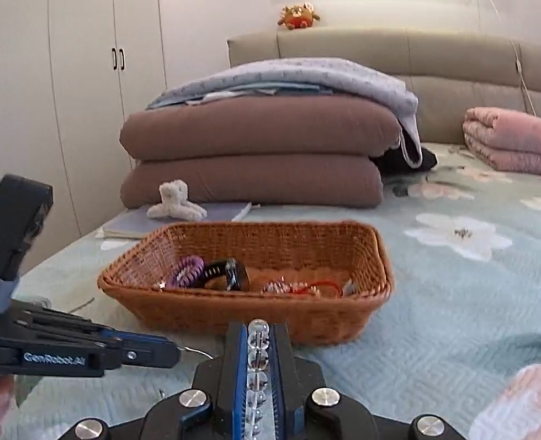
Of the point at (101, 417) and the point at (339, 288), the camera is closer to the point at (101, 417).
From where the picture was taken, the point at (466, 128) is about 1328 millimetres away.
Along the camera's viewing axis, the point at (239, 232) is 446 millimetres out.
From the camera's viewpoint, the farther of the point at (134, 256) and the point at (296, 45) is the point at (296, 45).
